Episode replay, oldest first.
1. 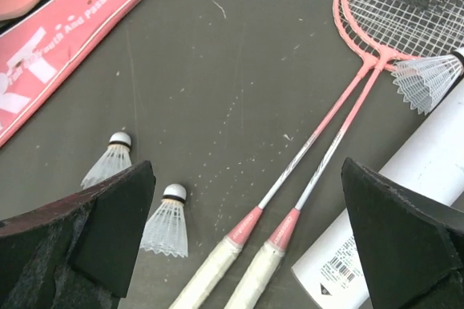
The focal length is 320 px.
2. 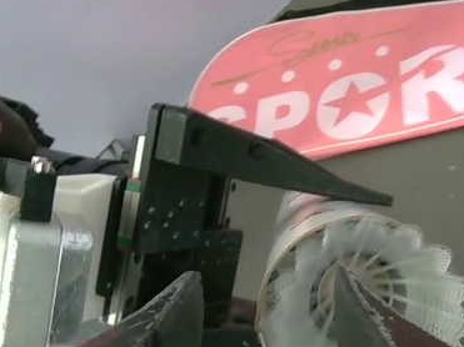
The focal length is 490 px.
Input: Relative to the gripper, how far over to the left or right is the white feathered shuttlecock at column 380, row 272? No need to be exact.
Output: right: 4 centimeters
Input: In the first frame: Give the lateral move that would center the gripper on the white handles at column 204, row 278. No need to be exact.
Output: left: 5 centimeters
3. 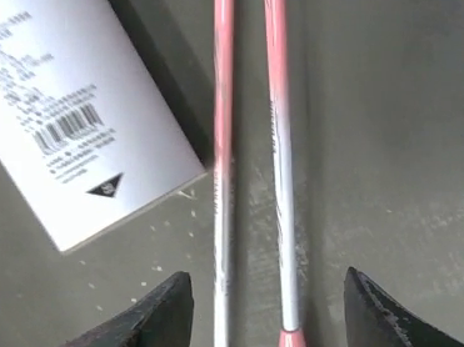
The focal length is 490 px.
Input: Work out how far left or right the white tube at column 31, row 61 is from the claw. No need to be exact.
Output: left: 8 centimeters
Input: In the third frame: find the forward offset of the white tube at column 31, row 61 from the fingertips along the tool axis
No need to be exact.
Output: 6 centimeters
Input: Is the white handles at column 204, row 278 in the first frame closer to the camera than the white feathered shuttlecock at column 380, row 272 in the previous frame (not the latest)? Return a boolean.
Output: false
